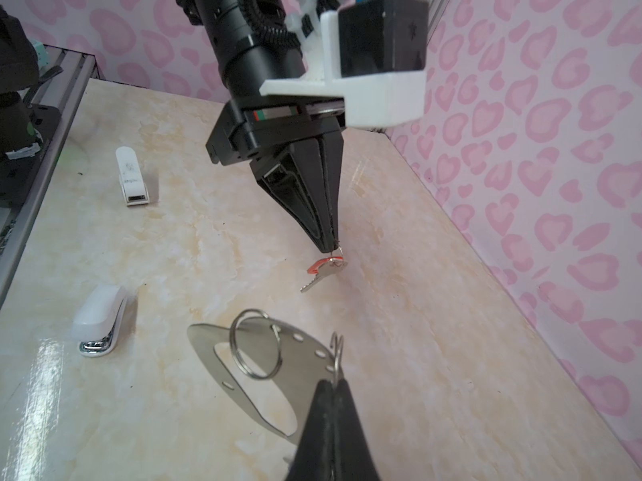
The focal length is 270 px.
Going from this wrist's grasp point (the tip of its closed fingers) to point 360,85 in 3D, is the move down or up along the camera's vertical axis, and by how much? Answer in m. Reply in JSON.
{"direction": "up", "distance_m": 0.115}

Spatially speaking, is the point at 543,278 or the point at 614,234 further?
the point at 543,278

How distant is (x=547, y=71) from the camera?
1.575 feet

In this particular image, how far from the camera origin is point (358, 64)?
0.382 feet

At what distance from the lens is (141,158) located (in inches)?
17.10

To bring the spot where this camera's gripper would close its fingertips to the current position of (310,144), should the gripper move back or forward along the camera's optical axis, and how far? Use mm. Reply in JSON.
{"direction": "forward", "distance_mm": 82}

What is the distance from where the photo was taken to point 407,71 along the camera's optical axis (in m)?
0.114

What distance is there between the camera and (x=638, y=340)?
1.254 ft

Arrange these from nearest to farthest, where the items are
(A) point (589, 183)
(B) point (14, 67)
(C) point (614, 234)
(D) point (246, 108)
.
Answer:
(D) point (246, 108), (B) point (14, 67), (C) point (614, 234), (A) point (589, 183)

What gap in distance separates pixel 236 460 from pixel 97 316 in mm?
169

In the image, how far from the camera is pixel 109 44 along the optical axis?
569 mm

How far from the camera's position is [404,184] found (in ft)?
2.179

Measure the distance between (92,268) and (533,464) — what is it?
0.558 m

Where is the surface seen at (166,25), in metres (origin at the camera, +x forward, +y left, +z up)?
(0.571, 0.316, 0.416)

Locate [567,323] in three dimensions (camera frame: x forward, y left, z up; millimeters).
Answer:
(458, -436, -138)

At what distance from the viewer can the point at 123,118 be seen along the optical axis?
1.584 feet

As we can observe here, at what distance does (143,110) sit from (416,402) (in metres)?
0.637

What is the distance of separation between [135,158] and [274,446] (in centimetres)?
36.2

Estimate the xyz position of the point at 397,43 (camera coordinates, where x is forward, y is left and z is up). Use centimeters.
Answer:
(10.6, -3.0, 7.3)

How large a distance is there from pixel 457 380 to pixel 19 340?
476 millimetres

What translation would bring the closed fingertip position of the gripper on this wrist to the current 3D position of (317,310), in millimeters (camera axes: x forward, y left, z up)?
(266, 7, -37)

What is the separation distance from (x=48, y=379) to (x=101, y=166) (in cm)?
27.9

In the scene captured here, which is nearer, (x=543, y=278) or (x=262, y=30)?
(x=262, y=30)

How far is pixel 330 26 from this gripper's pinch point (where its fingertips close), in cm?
14.2

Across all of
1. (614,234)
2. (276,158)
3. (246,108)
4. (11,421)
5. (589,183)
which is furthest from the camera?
(589,183)

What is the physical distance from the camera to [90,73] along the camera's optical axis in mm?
544

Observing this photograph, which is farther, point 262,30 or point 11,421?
point 11,421
